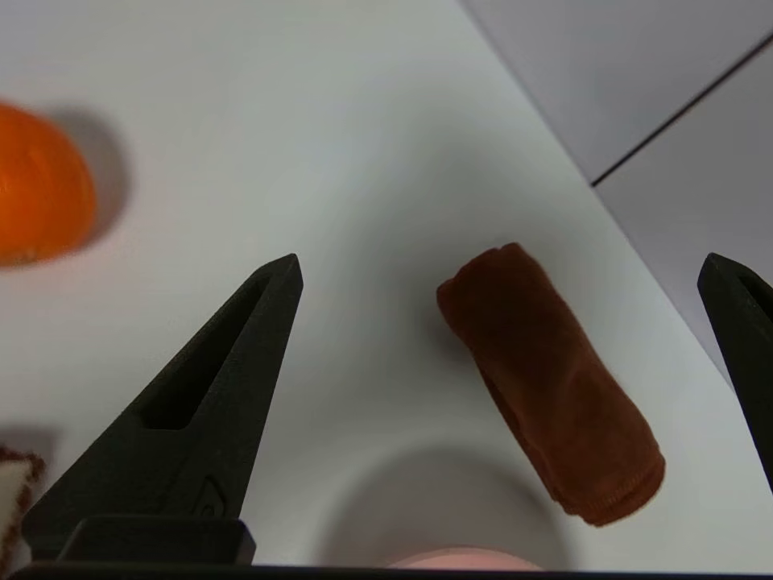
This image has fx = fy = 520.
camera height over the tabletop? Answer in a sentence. The camera is at 308 millimeters.
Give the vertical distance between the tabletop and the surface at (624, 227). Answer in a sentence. Its height is 0 millimeters.
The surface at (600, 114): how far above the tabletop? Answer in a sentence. Its height is 43 millimeters.
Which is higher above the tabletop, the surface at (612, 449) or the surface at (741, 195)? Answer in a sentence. The surface at (741, 195) is higher.
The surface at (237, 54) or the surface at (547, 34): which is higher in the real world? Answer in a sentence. The surface at (547, 34) is higher.
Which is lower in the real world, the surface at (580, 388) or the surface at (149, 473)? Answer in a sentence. It's the surface at (580, 388).
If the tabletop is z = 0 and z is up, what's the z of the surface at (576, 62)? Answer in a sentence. It's 52 millimeters up.
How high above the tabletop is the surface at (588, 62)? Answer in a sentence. Its height is 60 millimeters.
